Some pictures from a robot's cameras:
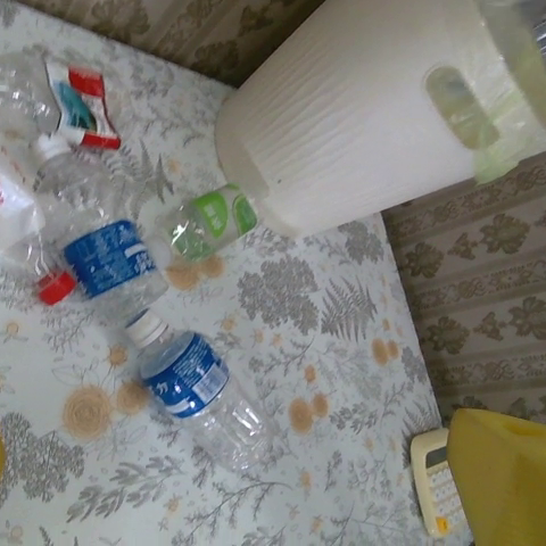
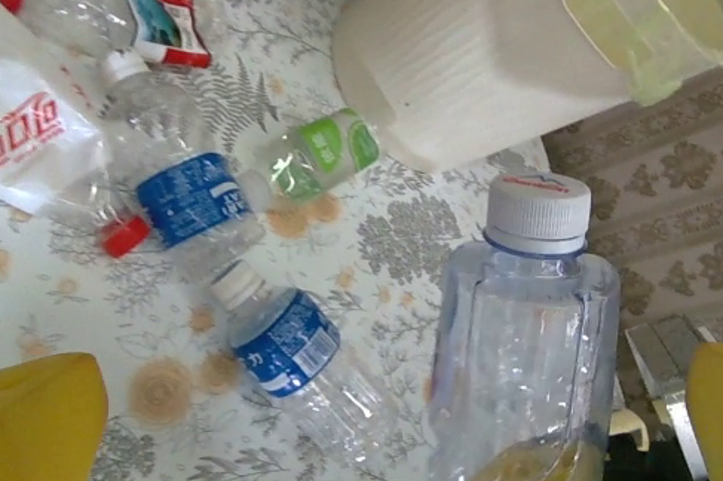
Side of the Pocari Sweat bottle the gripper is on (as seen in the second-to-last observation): right
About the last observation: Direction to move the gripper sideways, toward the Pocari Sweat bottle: left.
